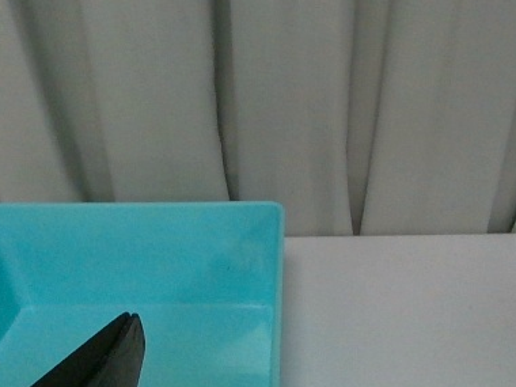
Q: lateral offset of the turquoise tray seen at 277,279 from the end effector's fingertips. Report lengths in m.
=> left by 0.025
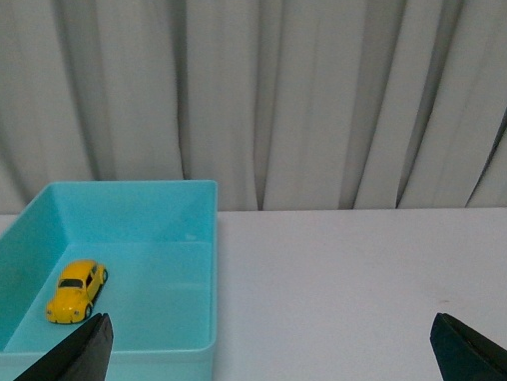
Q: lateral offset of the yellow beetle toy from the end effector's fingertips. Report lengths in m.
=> left by 0.179
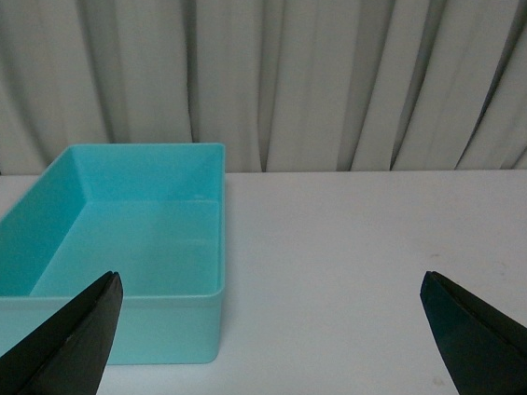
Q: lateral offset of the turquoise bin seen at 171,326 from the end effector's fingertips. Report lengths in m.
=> left by 0.059
